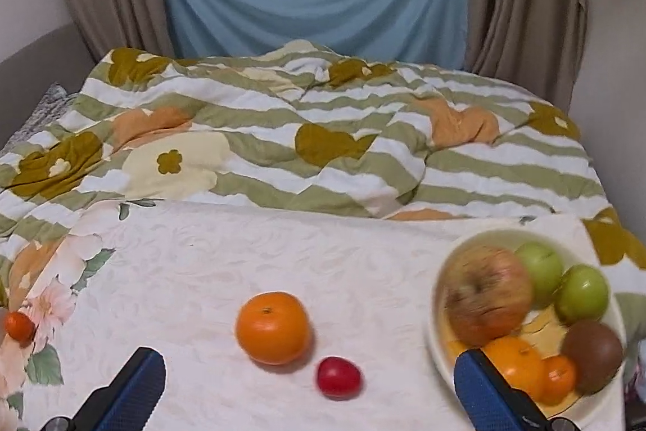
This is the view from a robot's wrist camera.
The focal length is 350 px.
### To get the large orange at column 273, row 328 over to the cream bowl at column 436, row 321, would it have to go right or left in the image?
right

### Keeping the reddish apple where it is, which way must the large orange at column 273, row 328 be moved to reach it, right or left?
right

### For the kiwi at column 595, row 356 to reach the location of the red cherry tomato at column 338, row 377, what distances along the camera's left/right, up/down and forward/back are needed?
8 inches left / 0 inches down / 2 inches forward

